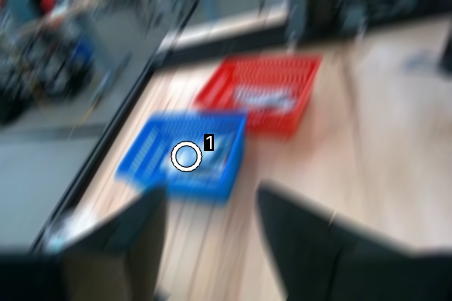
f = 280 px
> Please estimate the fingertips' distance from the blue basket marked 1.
26.0 cm
